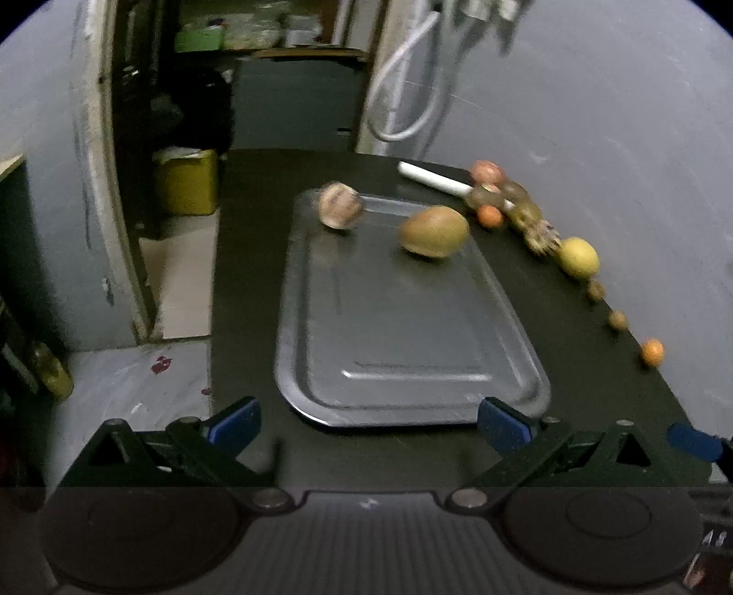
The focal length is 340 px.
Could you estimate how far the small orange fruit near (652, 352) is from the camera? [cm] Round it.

The depth of the small orange fruit near (652, 352) is 30 centimetres.

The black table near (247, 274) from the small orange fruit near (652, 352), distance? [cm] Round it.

The estimated distance from the small orange fruit near (652, 352) to the black table near (247, 274) is 44 centimetres.

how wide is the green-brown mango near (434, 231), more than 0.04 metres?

yes

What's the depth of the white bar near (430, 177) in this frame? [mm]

The depth of the white bar near (430, 177) is 489 millimetres.

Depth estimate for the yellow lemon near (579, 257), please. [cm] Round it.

From the viewpoint of this photo, the yellow lemon near (579, 257) is 38 centimetres away.

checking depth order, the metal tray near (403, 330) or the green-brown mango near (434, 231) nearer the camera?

Of the metal tray near (403, 330) and the green-brown mango near (434, 231), the camera is closer to the metal tray.

